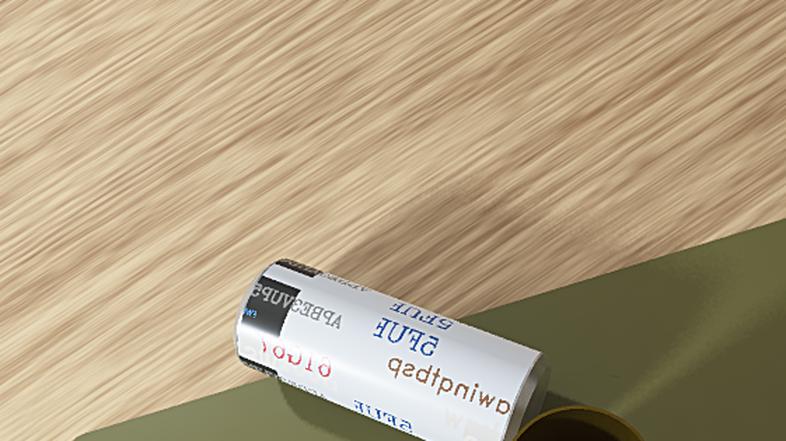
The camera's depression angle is 61 degrees.
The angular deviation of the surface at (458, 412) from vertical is 55 degrees.
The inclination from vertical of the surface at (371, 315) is 69 degrees.
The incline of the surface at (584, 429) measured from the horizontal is 89 degrees.
